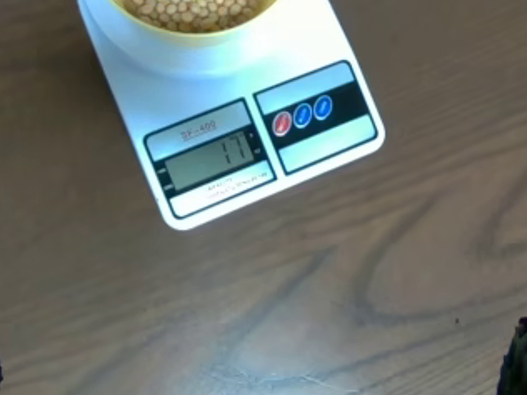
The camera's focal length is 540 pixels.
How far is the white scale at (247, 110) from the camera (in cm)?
34.6
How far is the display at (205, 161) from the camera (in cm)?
33.3
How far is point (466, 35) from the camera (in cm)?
38.8
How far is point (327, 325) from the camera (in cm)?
33.9
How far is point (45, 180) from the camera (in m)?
0.336
